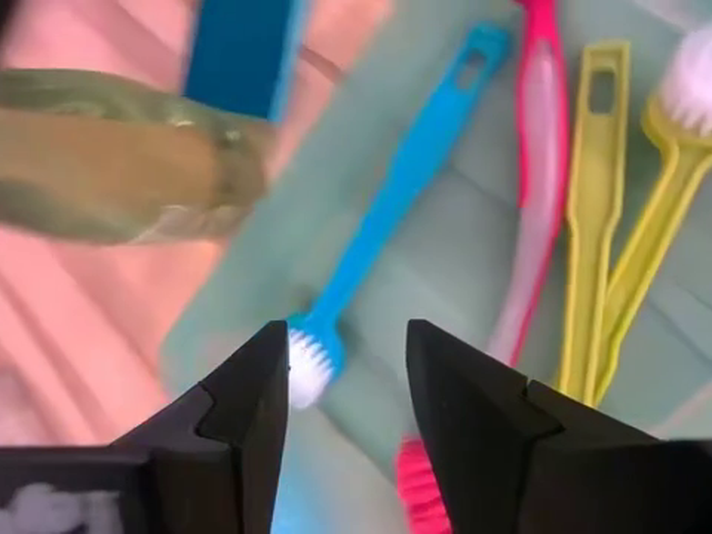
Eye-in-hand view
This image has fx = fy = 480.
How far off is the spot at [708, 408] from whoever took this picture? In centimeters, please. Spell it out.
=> Twenty centimetres
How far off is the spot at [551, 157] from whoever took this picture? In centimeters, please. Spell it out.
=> Nineteen centimetres
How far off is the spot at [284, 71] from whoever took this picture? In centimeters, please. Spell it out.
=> Twenty-five centimetres
